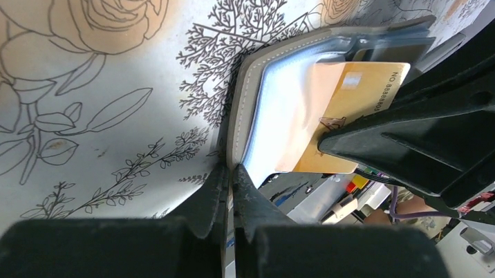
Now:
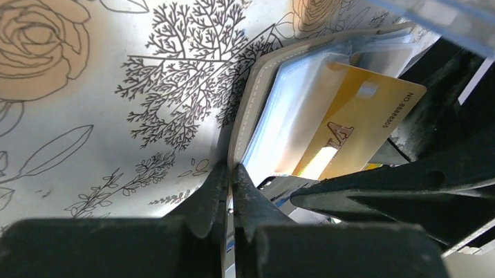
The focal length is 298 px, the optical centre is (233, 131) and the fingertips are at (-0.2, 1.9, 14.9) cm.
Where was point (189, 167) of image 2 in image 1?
[216, 147]
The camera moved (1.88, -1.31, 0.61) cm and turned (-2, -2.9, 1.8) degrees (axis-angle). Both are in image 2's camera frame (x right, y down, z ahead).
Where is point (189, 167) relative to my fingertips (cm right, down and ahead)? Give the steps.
Same point in image 1: (216, 147)
Lens distortion: small
Corrected for the turn = (216, 147) rotated by (2, 2.9, -1.8) degrees = (231, 137)
Shift in x = 231 - 189 = 42 px
Pixels from centre = 231 - 233 = -2 px
Depth = (focal length * move right - pixels from centre * move ahead) / shift = (298 * 1.88 - (-2) * 0.61) / 42 = (560.24 - (-1.22)) / 42 = 561.46 / 42 = 13.4 cm
Right of the camera = (x - centre x) * depth / focal length = (189 - 233) * 13.4 / 298 = -2.0 cm
Down from the camera = (y - centre y) * depth / focal length = (167 - 131) * 13.4 / 298 = 1.6 cm
From the fingertips = (right, down, depth) - fingertips = (-2.0, 1.6, 13.4) - (-0.2, 1.9, 14.9) = (-1.8, -0.3, -1.5) cm
Between the fingers? maybe
